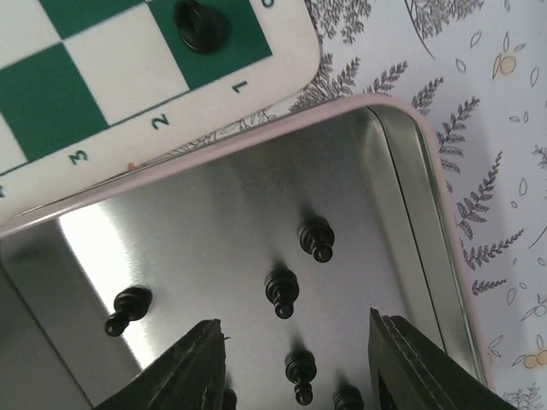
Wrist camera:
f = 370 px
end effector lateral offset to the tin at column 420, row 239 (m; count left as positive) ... -0.054
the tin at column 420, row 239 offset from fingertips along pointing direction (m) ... 0.080
